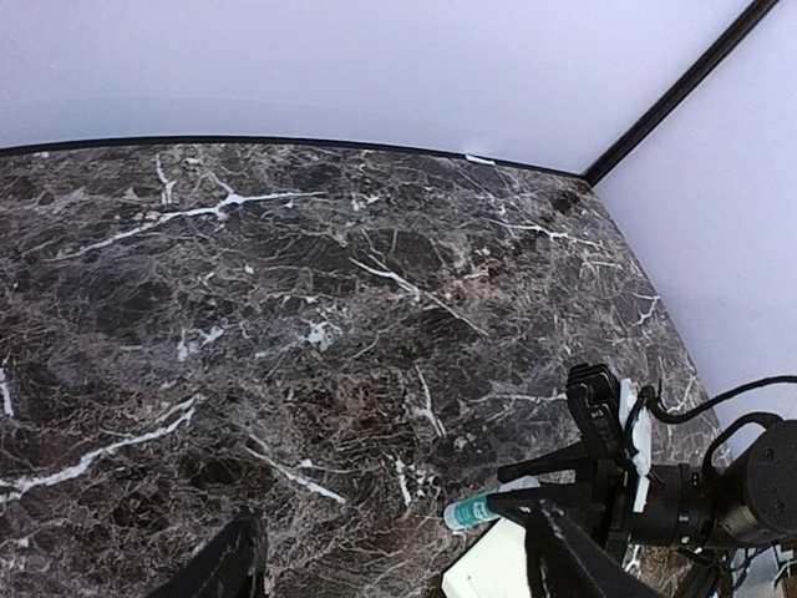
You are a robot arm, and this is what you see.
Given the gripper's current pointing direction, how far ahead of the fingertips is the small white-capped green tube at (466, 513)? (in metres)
0.150 meters
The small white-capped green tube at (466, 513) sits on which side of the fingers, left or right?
right
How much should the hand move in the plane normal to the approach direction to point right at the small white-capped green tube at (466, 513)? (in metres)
right: 0.059 meters, down: 0.192 meters
